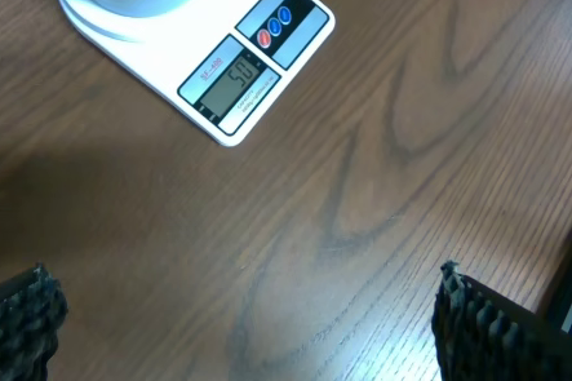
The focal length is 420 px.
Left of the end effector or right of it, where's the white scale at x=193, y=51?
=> Left!
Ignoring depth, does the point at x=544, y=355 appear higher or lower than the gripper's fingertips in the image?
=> The point at x=544, y=355 is lower in the image.
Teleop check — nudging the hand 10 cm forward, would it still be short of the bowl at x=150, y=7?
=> yes
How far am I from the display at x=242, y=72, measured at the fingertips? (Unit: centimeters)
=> Approximately 25.9 cm.
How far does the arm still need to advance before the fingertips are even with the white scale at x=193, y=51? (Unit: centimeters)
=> 26.0 cm from the fingertips.
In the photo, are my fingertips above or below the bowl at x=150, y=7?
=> The fingertips appear below the bowl at x=150, y=7 in the photo.
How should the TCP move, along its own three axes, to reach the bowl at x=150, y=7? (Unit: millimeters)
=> It's 73 mm left, 31 mm up and 242 mm forward.
